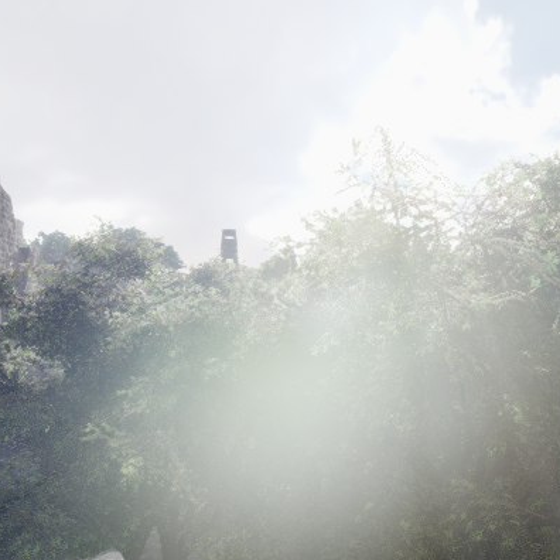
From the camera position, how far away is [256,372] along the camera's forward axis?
6.41m

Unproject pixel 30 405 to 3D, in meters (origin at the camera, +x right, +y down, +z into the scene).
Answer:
(-4.73, 2.43, 9.83)

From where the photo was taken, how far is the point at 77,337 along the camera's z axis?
1082 centimetres

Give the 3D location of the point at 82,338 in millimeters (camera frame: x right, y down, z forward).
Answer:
(-4241, 1289, 10977)

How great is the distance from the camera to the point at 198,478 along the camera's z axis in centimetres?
930

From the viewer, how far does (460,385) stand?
5014 millimetres

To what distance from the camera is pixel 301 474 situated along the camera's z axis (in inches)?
263

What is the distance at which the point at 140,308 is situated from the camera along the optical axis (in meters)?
11.5

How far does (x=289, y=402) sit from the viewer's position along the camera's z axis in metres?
6.25

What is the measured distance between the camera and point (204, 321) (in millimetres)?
7186

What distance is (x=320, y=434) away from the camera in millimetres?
5976

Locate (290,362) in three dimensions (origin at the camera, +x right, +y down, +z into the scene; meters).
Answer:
(0.23, 1.22, 6.82)
